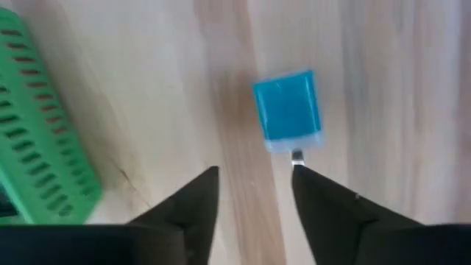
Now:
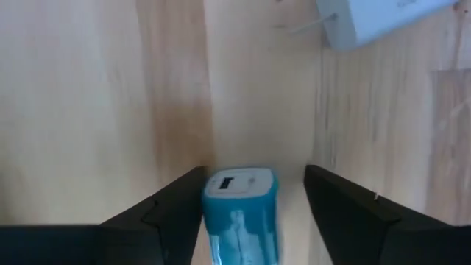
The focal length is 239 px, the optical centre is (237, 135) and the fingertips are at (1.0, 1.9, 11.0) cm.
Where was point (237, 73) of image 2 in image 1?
out of view
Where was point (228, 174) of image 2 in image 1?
[271, 80]
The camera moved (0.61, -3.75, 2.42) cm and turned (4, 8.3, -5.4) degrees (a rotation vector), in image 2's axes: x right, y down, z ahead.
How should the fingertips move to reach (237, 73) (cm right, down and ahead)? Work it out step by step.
Match in image 1: out of view, so can't triangulate
Depth by eye ≈ 9.7 cm
Right of the camera = (x - centre x) × depth / focal length = (237 - 237) × 9.7 / 239 = 0.0 cm
Down from the camera = (y - centre y) × depth / focal length = (73 - 135) × 9.7 / 239 = -2.5 cm
From the fingertips = (right, down, depth) - fingertips = (0.0, -2.5, 9.7) - (1.0, 1.9, 11.0) = (-1.0, -4.4, -1.3) cm
Would closing now pinch that exact spot? no
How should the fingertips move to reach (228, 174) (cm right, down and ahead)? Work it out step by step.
Match in image 1: (271, 80)
Lens distortion: small
Without the rotation = (271, 80) rotated by (-4, -8.3, 5.4) degrees = (240, 100)
Shift in y = 100 - 174 = -74 px
Pixels from centre = 100 - 135 = -35 px
Depth = (focal length × move down - pixels from centre × move ahead) / shift = (239 × (-3.75) - (-35) × 2.42) / (-74) = (-896.25 - (-84.7)) / (-74) = -811.55 / (-74) = 11.0 cm
Right of the camera = (x - centre x) × depth / focal length = (228 - 237) × 11.0 / 239 = -0.4 cm
Down from the camera = (y - centre y) × depth / focal length = (174 - 135) × 11.0 / 239 = 1.8 cm
From the fingertips = (right, down, depth) - fingertips = (-0.4, 1.8, 11.0) - (1.0, 1.9, 11.0) = (-1.4, -0.1, 0.0) cm
Would closing now pinch that exact spot? yes
